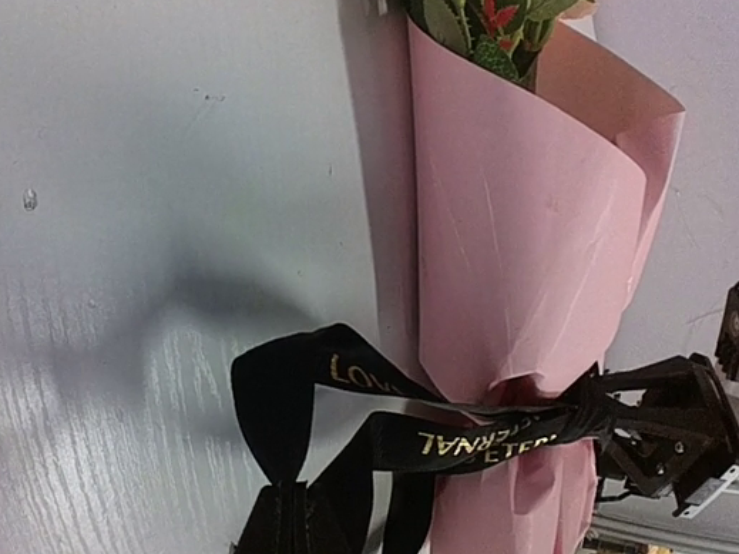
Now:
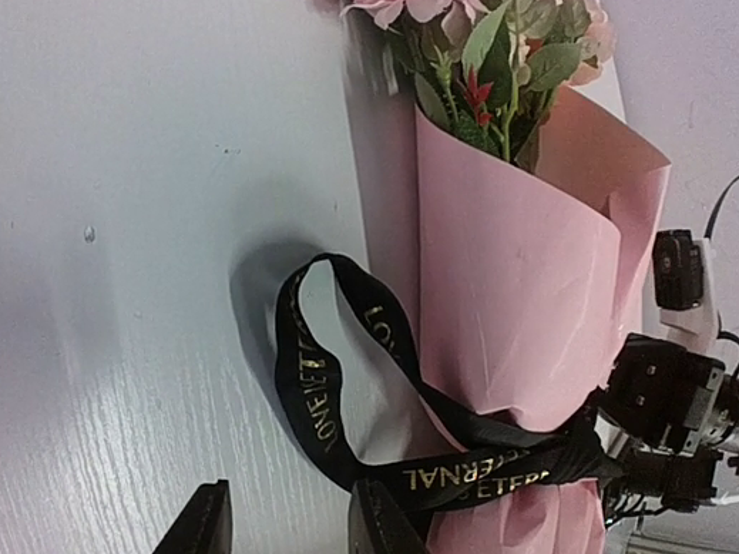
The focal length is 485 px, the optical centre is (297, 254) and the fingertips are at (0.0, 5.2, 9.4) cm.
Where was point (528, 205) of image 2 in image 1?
[563, 146]
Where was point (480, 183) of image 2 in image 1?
[506, 117]
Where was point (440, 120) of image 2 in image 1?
[455, 44]
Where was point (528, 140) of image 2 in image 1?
[528, 74]
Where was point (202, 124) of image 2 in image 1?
[179, 63]
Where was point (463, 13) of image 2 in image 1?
out of view
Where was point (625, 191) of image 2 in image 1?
[636, 137]
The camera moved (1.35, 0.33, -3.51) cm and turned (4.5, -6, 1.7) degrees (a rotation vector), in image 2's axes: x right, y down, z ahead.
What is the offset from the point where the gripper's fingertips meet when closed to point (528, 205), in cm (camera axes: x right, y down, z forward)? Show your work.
Same point in image 1: (563, 146)
Lens distortion: noticeable, but triangulation still works here
Corrected for the turn = (563, 146) rotated by (-4.5, 6, -1.7) degrees = (625, 171)
Parallax in x = 625 - 528 = 97 px
Pixels from centre = 625 - 297 = 328 px
Depth = (focal length * move right - pixels from centre * move ahead) / parallax = (485 * 1.35 - 328 * (-3.51)) / 97 = (654.75 - (-1151.28)) / 97 = 1806.03 / 97 = 18.6 cm
Right of the camera: about 9.7 cm
Down from the camera: about -2.0 cm
From the fingertips = (right, down, depth) - fingertips = (9.7, -2.0, 18.6) - (0.0, 5.2, 9.4) = (9.7, -7.2, 9.2) cm
Between the fingers? no
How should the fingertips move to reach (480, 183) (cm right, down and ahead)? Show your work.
Same point in image 1: (506, 117)
Lens distortion: noticeable, but triangulation still works here
Corrected for the turn = (506, 117) rotated by (-4.5, 6, -1.7) degrees = (561, 144)
Parallax in x = 561 - 480 = 81 px
Pixels from centre = 561 - 297 = 264 px
Depth = (focal length * move right - pixels from centre * move ahead) / parallax = (485 * 1.35 - 264 * (-3.51)) / 81 = (654.75 - (-926.64)) / 81 = 1581.39 / 81 = 19.5 cm
Right of the camera: about 7.8 cm
Down from the camera: about -3.0 cm
From the fingertips = (right, down, depth) - fingertips = (7.8, -3.0, 19.5) - (0.0, 5.2, 9.4) = (7.8, -8.2, 10.1) cm
Between the fingers? no
